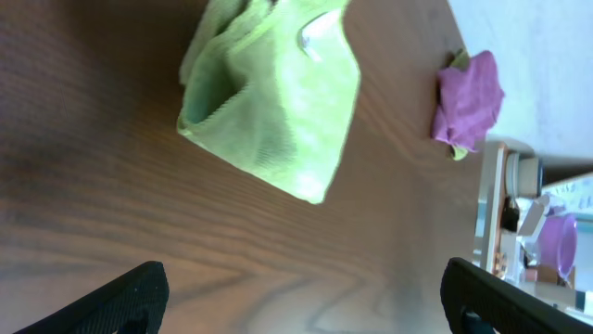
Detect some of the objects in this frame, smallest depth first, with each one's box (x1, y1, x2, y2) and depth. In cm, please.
1. light green cloth: [178, 0, 360, 203], 17.8 cm
2. purple cloth: [432, 51, 504, 151], 55.8 cm
3. purple cup: [537, 214, 577, 278], 139.9 cm

